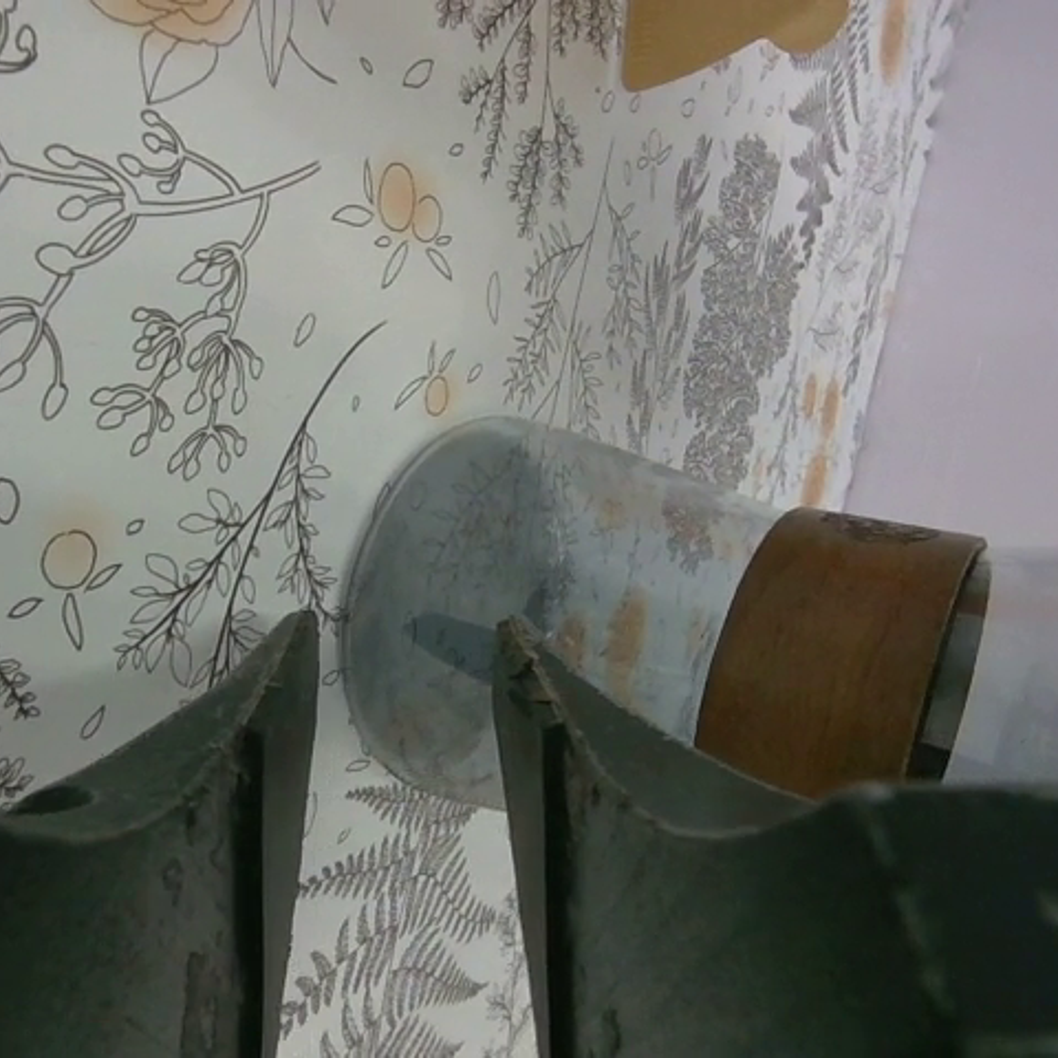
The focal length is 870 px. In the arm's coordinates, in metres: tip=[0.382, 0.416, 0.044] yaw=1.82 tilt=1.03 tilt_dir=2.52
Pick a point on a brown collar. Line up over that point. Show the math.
Brown collar: at (827, 651)
Going straight down, the gripper lands at: (285, 597)
Gap right in the picture ≈ 0.024 m
Gap up in the picture ≈ 0.005 m, ignoring height (the point only appears below the landing spot because of the viewpoint)
Picture right, in the arm's axes = (cos(yaw), sin(yaw)) = (cos(1.82), sin(1.82)) = (-0.247, 0.969)
Picture up, in the arm's axes = (-sin(yaw), cos(yaw)) = (-0.969, -0.247)
Move = gap right · picture right + gap up · picture up = 0.024 · (-0.247, 0.969) + 0.005 · (-0.969, -0.247) = (-0.011, 0.022) m
Target = tip + move = (0.382, 0.416) + (-0.011, 0.022) = (0.371, 0.438) m
Length of the move = √((-0.011)² + 0.022²) = 0.025 m
Already lined up (within 0.02 m)? 0.025 ≥ 0.02, so no
